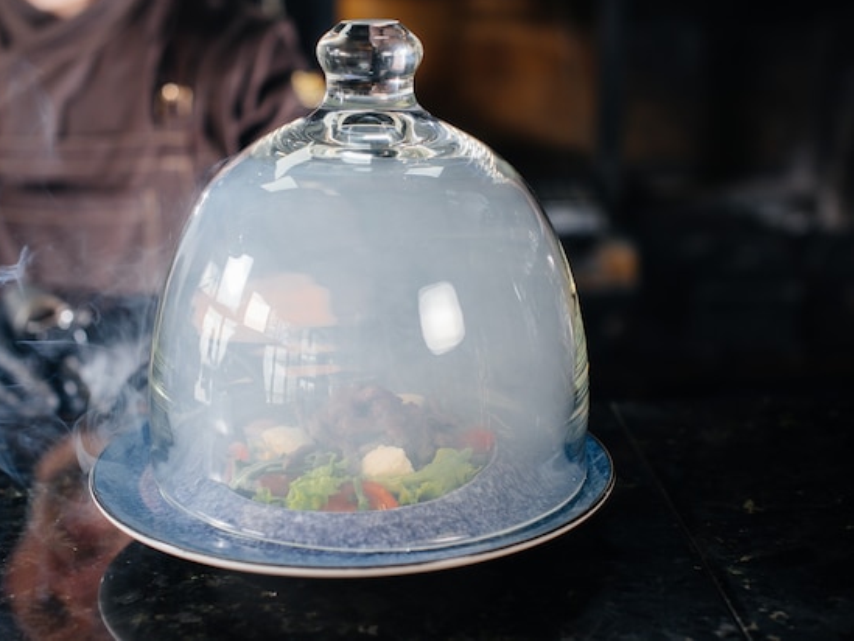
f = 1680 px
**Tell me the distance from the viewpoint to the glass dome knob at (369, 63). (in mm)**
It's 878 millimeters away.

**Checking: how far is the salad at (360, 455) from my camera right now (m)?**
Estimated at 0.841 meters.

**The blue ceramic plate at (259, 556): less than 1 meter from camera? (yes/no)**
Yes.

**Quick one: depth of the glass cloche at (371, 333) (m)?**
That's 0.845 meters.

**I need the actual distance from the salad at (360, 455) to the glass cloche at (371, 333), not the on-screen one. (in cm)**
That's roughly 6.1 centimeters.

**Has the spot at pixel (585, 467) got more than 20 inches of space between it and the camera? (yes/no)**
Yes.

